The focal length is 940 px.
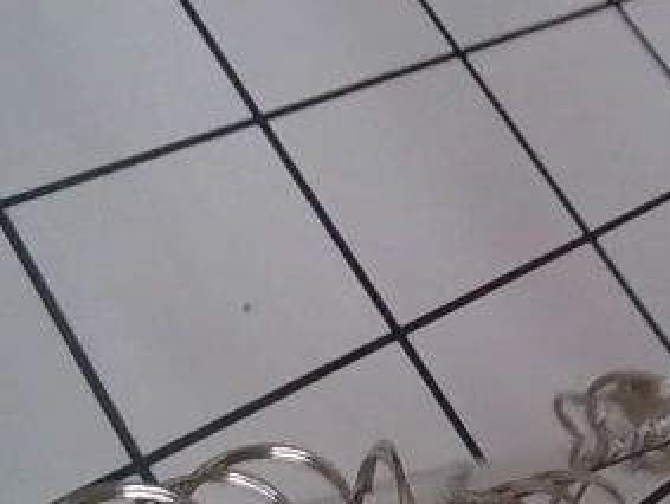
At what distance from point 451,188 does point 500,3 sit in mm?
112

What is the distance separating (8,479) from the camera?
282 mm

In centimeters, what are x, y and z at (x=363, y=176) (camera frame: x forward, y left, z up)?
(36.7, -1.2, 2.9)

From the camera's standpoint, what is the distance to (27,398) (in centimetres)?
29.5

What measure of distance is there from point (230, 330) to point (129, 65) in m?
0.113

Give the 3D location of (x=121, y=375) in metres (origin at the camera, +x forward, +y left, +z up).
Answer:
(0.306, 0.067, -0.039)

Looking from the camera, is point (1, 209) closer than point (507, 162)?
Yes

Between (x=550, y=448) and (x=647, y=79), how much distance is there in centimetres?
19.9

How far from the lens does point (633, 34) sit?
44.7 cm

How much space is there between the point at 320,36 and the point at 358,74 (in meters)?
0.023

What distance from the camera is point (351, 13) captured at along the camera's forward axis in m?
0.406

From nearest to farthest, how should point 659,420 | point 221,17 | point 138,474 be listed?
1. point 138,474
2. point 659,420
3. point 221,17

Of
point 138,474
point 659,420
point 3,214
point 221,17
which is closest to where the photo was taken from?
point 138,474

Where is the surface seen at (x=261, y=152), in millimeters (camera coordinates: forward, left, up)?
(360, 26, 37)

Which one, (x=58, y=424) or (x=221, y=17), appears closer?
(x=58, y=424)

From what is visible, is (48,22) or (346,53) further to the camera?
(346,53)

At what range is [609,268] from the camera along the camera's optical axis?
0.374m

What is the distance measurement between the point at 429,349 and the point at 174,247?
9.6 cm

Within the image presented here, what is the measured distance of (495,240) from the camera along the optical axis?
1.204 feet

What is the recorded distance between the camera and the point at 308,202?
13.96 inches

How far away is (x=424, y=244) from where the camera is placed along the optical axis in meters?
0.358

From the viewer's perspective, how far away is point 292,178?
14.10 inches

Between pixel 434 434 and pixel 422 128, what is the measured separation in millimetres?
131
